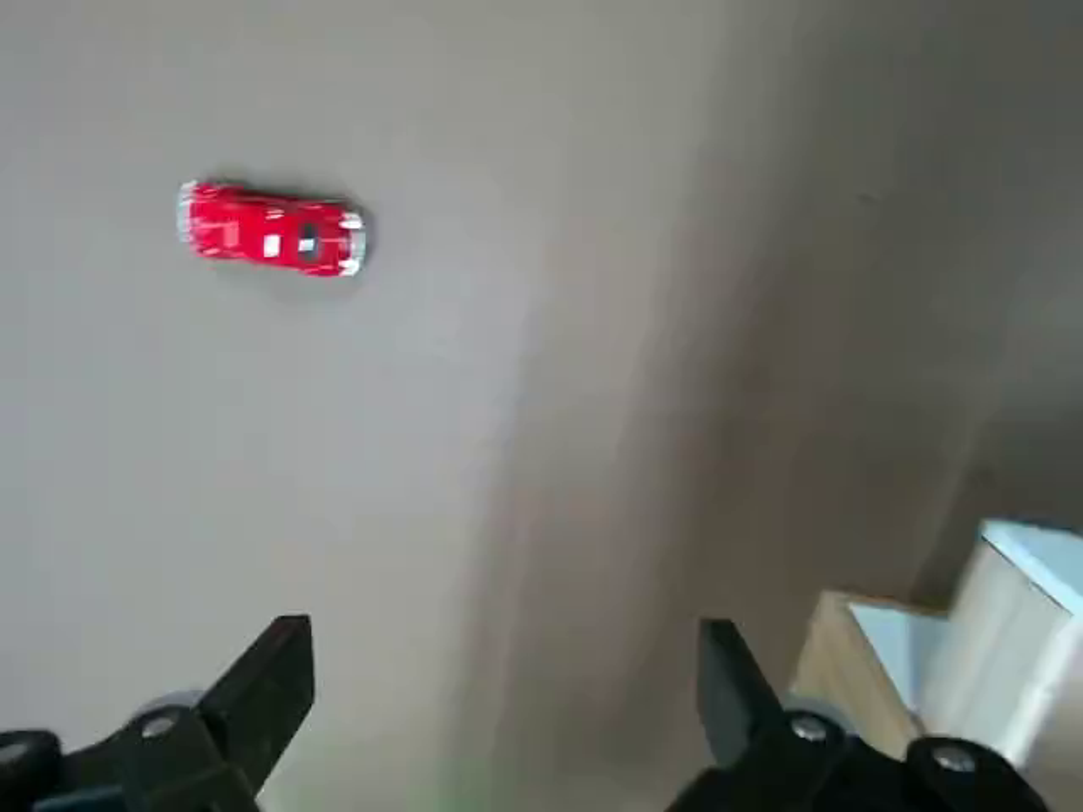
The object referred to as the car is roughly 11.5 cm long.
